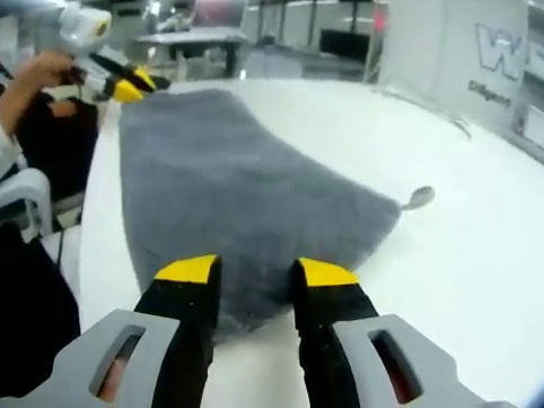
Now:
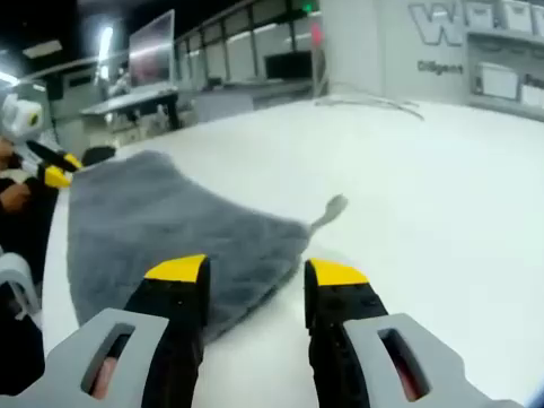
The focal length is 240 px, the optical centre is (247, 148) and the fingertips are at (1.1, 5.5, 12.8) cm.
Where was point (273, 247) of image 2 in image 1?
[371, 217]
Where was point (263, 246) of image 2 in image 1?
[360, 214]
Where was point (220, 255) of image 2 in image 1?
[317, 214]
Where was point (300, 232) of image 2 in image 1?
[394, 210]
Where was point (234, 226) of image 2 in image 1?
[327, 187]
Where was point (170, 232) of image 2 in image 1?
[257, 178]
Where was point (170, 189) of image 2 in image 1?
[248, 134]
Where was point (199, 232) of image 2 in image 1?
[289, 185]
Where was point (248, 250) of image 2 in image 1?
[345, 214]
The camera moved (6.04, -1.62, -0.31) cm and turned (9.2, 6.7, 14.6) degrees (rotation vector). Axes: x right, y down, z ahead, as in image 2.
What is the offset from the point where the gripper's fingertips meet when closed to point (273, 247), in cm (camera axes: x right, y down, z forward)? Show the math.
In image 1: (371, 217)
Lens distortion: too large to triangulate
Depth by eye ≈ 14.7 cm
Right of the camera ≈ 1.7 cm
Down from the camera ≈ 6.5 cm
From the fingertips = (right, down, depth) - fingertips = (1.7, 6.5, 14.7) - (1.1, 5.5, 12.8) = (0.6, 1.0, 1.9) cm
Between the fingers? no
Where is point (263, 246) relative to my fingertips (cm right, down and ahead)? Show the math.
In image 1: (360, 214)
Lens distortion: too large to triangulate
Depth by eye ≈ 15.0 cm
Right of the camera ≈ 1.0 cm
Down from the camera ≈ 6.5 cm
From the fingertips = (right, down, depth) - fingertips = (1.0, 6.5, 15.0) - (1.1, 5.5, 12.8) = (-0.1, 1.0, 2.2) cm
Between the fingers? no
